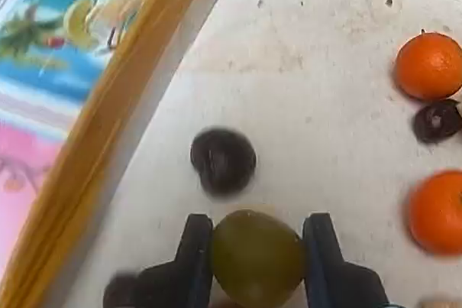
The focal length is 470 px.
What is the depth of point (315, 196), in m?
0.186
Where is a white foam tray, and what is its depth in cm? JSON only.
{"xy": [361, 8], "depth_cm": 25.5}
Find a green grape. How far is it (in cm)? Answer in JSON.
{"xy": [258, 260], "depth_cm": 10.7}
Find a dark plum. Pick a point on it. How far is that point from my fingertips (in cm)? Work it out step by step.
Where the fingertips would meet: pixel (254, 229), depth: about 13.1 cm
Dark plum: pixel (223, 160), depth: about 17.0 cm
Forward = object depth - fingertip depth = 17.0 - 13.1 = 3.9 cm
Right of the fingertips: about -1.1 cm
Down from the fingertips: about -1.5 cm
Total distance = sqrt(forward^2 + right^2 + down^2) = sqrt(3.9^2 + (-1.1)^2 + (-1.5)^2) = 4.3 cm
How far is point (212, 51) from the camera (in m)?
0.224
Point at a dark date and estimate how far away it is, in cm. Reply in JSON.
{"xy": [436, 121], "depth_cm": 19.8}
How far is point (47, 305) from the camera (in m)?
0.136
